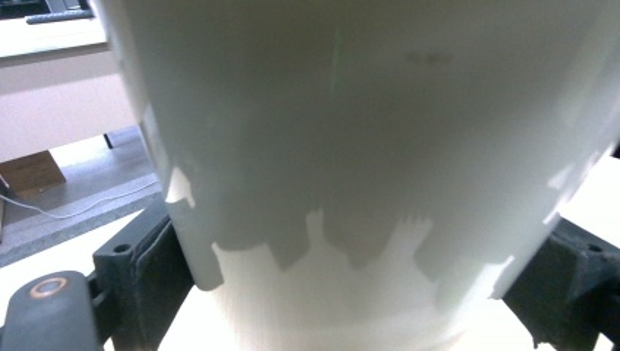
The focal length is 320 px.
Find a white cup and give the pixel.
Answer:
[366, 146]

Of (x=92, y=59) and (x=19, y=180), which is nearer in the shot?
(x=92, y=59)

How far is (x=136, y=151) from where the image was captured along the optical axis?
1931 mm

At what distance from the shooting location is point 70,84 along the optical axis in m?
1.229

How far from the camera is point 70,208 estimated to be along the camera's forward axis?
1509 mm

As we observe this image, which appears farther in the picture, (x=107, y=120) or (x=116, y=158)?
(x=116, y=158)

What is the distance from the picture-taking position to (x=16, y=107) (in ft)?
3.836

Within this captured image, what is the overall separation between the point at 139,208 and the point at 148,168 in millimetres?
354

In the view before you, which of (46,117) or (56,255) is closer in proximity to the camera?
(56,255)

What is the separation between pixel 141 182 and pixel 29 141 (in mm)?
495

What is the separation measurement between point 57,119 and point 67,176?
607 millimetres

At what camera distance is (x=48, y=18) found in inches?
49.17

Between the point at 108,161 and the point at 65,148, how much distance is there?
408 mm

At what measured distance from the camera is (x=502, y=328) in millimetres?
251

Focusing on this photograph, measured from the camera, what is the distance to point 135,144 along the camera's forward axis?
2.003 metres

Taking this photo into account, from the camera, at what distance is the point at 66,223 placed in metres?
1.430

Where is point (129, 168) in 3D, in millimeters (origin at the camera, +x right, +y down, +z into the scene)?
(-1012, -39, 1769)

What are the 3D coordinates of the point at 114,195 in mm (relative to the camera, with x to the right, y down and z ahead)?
(-975, 97, 1575)
